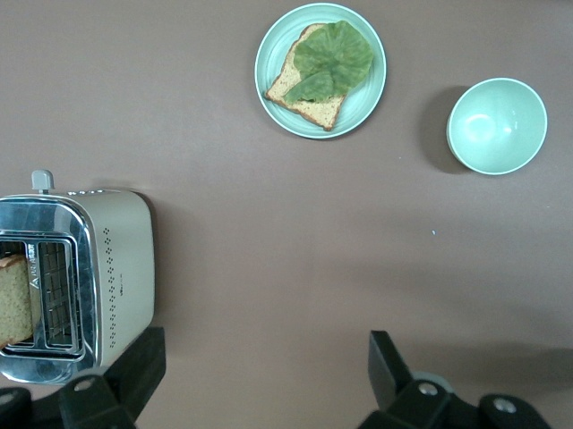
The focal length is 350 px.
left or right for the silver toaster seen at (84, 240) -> left
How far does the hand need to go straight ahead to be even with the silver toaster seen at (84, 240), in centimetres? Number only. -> 26.4
